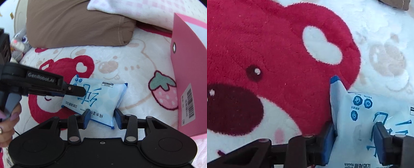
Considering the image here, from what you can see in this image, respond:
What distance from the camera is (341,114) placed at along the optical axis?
0.140 metres

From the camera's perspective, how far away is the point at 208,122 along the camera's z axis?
137 mm

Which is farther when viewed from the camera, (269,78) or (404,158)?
(269,78)

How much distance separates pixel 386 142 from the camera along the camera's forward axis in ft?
0.333

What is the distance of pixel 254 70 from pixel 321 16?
8.4cm

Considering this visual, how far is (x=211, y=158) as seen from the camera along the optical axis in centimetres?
13.0

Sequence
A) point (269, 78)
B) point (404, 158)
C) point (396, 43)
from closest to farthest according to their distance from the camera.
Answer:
1. point (404, 158)
2. point (269, 78)
3. point (396, 43)

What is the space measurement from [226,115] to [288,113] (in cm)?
4.9

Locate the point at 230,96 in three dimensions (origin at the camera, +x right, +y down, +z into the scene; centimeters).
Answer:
(-6.2, 1.0, 14.7)

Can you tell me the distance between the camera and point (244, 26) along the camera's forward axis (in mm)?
166

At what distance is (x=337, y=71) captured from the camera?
18.3 cm

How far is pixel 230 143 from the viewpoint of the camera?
0.138 m

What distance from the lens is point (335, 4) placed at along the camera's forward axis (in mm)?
200

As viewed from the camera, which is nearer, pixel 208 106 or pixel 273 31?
pixel 208 106

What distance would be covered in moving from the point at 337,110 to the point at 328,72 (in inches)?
1.86

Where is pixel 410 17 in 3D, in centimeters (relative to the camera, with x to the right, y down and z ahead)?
(12.6, -8.8, 23.1)

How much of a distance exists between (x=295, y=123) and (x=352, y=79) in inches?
2.67

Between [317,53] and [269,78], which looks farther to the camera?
[317,53]

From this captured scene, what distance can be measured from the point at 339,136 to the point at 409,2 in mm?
202

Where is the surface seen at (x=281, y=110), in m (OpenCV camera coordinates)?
(-0.023, 0.020, 0.156)

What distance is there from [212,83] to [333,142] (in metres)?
0.101

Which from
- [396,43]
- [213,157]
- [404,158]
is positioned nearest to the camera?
[404,158]

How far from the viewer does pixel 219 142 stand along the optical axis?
13.6cm
